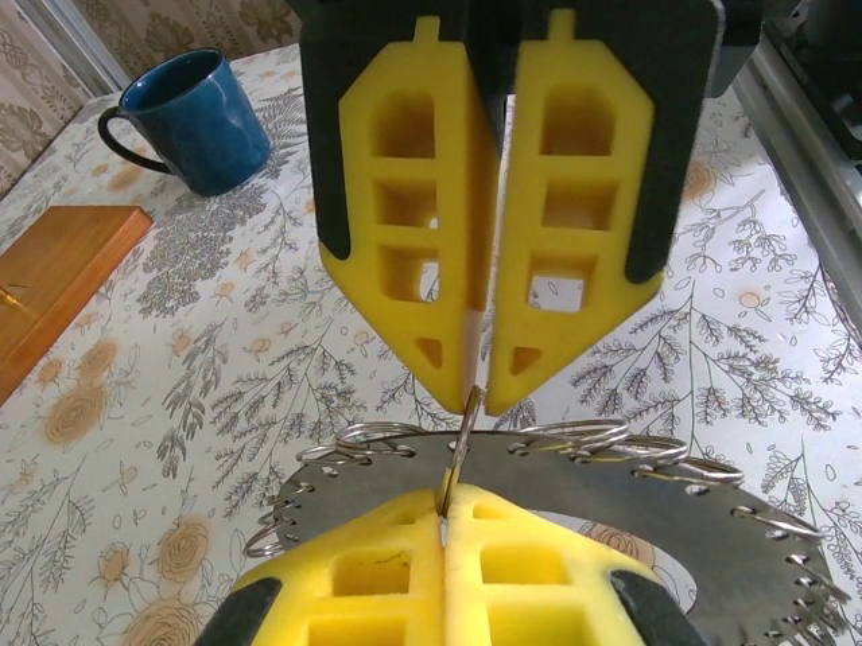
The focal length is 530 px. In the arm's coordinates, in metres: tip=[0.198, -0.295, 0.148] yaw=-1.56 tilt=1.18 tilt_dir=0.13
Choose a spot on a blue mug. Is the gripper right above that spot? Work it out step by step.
Blue mug: at (190, 108)
Where the gripper would land: (549, 641)
Gap right in the picture ≈ -0.200 m
Gap up in the picture ≈ 0.335 m
Picture right, in the arm's axes = (cos(yaw), sin(yaw)) = (cos(-1.56), sin(-1.56)) = (0.011, -1.000)
Picture up, in the arm's axes = (-sin(yaw), cos(yaw)) = (1.000, 0.011)
Move = gap right × picture right + gap up × picture up = -0.200 × (0.011, -1.000) + 0.335 × (1.000, 0.011) = (0.333, 0.204) m
New position = tip + move = (0.198, -0.295) + (0.333, 0.204) = (0.531, -0.091) m
Length of the move = √(0.333² + 0.204²) = 0.391 m
Lined up (within 0.02 m)? 0.391 ≥ 0.02, so no
